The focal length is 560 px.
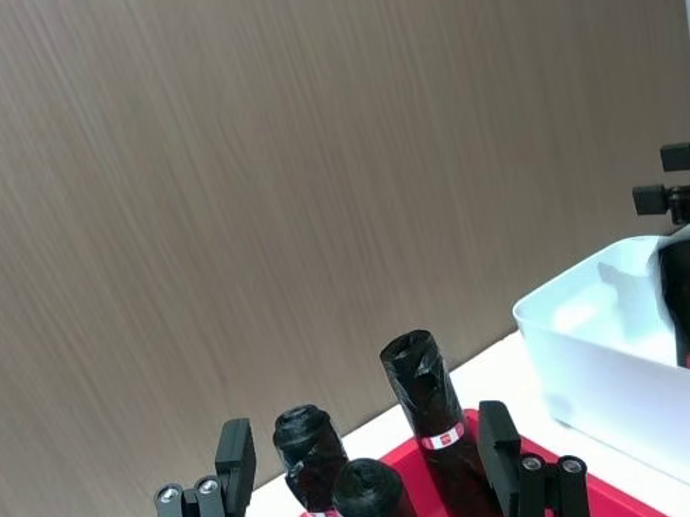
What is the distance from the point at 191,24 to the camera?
1.606 ft

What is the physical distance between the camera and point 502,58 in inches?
25.12

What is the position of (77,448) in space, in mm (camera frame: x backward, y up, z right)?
(-496, -171, -240)

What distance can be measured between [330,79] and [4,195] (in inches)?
12.27

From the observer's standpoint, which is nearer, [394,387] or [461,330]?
[394,387]

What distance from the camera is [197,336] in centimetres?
53.0

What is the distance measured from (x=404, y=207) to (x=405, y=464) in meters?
0.277

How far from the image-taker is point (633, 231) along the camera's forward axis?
0.775 metres

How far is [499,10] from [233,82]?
32.5 centimetres

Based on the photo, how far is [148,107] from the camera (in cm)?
48.4

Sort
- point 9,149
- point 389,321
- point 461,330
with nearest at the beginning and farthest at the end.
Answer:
point 9,149 → point 389,321 → point 461,330

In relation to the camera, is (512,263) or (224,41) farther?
(512,263)

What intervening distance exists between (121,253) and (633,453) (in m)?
0.467

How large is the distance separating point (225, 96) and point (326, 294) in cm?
22.2

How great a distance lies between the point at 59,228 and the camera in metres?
0.467

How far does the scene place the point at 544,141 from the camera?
0.683m

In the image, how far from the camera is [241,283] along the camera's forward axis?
542 mm

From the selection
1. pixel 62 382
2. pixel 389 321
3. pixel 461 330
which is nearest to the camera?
pixel 62 382

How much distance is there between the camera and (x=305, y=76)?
1.776ft

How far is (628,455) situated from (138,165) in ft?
1.602

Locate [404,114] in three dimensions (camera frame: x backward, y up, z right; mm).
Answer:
(-593, 155, 63)

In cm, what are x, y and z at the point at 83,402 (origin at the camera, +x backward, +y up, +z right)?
(-49.4, -12.9, -23.3)

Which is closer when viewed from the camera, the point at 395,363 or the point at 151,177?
the point at 395,363
